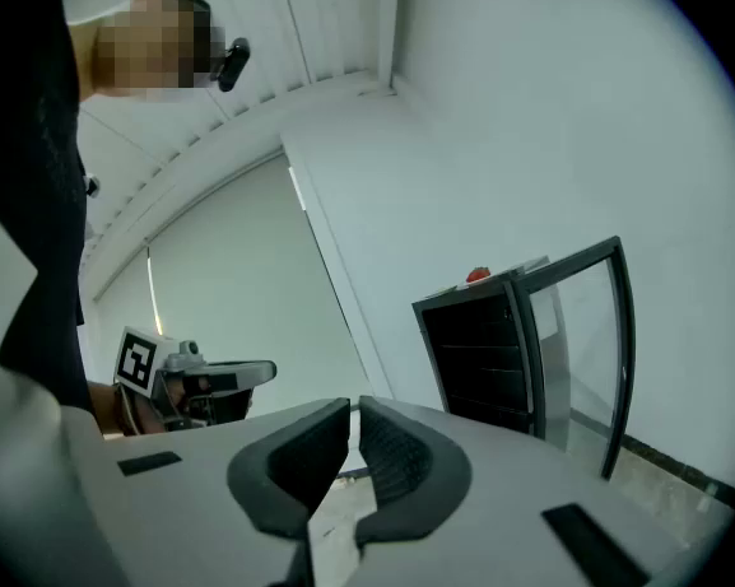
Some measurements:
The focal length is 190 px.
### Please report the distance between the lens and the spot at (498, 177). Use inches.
36.8 in.

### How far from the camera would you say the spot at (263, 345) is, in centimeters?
123.1 cm.

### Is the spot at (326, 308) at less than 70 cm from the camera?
No.

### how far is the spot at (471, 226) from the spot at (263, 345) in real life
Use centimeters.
162.7 cm.

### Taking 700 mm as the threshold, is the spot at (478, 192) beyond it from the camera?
Yes.

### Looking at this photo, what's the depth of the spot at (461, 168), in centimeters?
112.1 cm.

